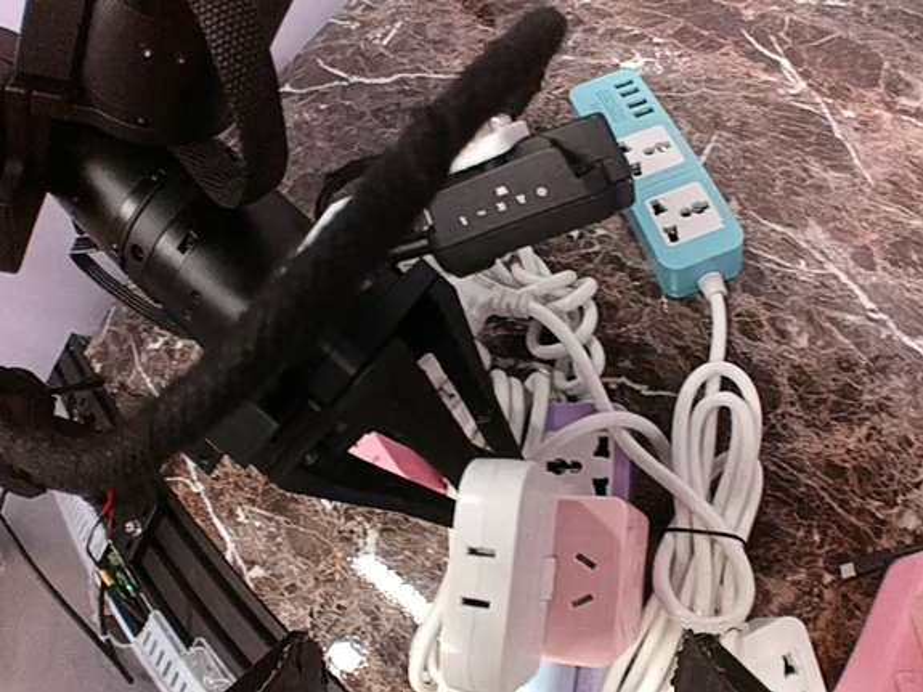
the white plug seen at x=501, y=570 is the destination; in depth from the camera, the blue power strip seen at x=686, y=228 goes closer
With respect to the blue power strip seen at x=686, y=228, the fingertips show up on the left side of the frame.
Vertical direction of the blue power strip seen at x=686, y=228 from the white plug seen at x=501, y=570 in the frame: up
